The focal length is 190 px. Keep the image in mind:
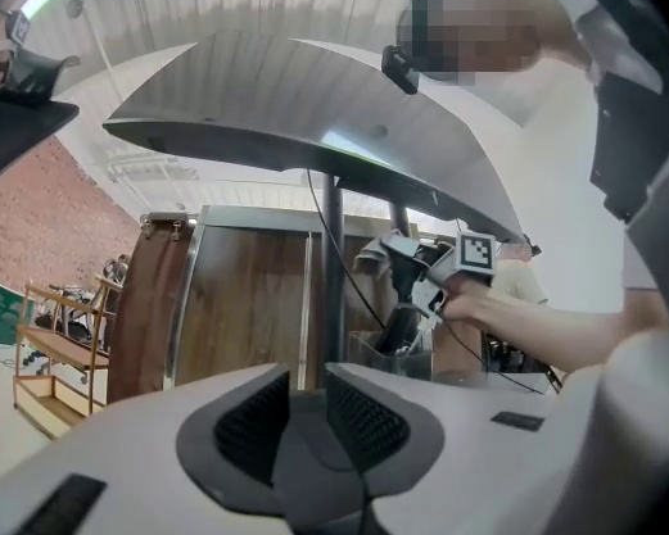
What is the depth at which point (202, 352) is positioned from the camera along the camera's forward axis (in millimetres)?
471

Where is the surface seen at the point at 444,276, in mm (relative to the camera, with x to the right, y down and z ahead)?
(170, 14, 282)

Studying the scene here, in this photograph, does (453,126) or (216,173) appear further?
(216,173)

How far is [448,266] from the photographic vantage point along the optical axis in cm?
28.3

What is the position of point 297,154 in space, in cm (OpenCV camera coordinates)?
(-6.6, -21.5, 33.1)

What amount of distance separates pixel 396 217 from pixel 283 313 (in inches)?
17.63

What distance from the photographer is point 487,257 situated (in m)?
0.259

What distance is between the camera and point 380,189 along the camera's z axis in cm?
42.6

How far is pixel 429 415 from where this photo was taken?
0.054 meters

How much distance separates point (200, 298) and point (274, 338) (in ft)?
0.880

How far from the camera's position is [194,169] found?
93.00 inches

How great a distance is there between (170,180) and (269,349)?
11.884 feet

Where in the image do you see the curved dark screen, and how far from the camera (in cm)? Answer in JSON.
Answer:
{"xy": [308, 107], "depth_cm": 35.0}

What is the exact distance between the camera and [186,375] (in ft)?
1.430

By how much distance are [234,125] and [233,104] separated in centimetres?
7.6

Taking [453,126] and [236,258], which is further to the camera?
[453,126]

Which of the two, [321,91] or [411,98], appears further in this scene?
[411,98]

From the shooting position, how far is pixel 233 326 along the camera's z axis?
52.0 cm

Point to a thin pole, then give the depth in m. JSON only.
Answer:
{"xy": [334, 285], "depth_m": 0.404}
